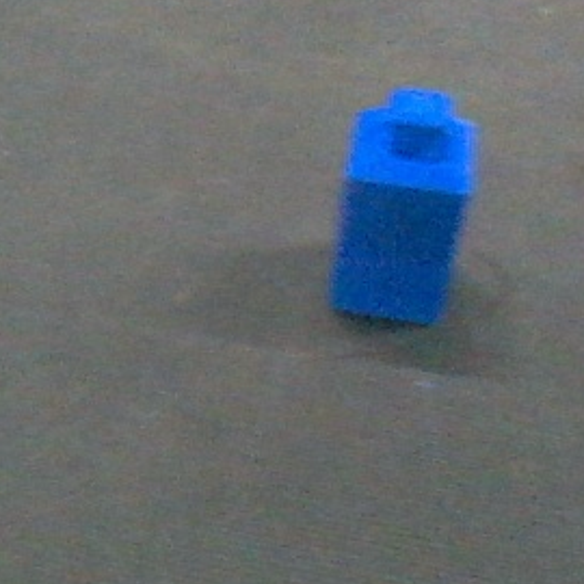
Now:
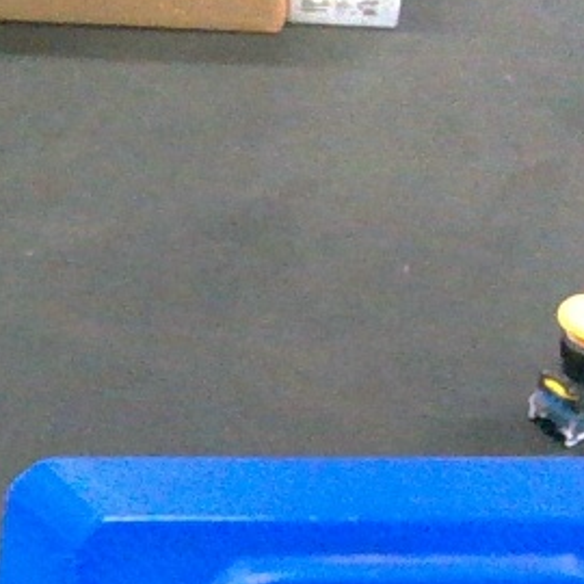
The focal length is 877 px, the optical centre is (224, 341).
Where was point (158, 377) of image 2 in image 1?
[273, 96]
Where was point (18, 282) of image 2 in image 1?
[112, 0]
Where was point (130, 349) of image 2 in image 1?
[240, 68]
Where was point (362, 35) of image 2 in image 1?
out of view
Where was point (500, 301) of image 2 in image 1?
out of view
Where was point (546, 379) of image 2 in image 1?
out of view
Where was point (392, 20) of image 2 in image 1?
out of view
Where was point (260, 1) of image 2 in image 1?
out of view
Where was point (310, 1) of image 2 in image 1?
out of view
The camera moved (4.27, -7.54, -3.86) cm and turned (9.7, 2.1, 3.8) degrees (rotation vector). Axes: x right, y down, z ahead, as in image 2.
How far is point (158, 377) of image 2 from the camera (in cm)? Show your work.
Same point in image 1: (273, 96)
Lens distortion: small
Corrected for the turn = (273, 96) rotated by (-9.7, -2.1, -3.8) degrees = (229, 249)
Shift in y = 249 - 377 = -128 px
Pixels from centre = 249 - 341 = -92 px
Depth = (focal length * move down - pixels from centre * move ahead) / shift = (877 * (-7.54) - (-92) * (-3.86)) / (-128) = (-6612.58 - 355.12) / (-128) = -6967.7 / (-128) = 54.4 cm
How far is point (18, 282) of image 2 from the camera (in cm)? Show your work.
Same point in image 1: (112, 0)
Lens distortion: small
Corrected for the turn = (112, 0) rotated by (-9.7, -2.1, -3.8) degrees = (69, 169)
Shift in y = 169 - 282 = -113 px
Pixels from centre = 169 - 341 = -172 px
Depth = (focal length * move down - pixels from centre * move ahead) / shift = (877 * (-7.54) - (-172) * (-3.86)) / (-113) = (-6612.58 - 663.92) / (-113) = -7276.5 / (-113) = 64.4 cm
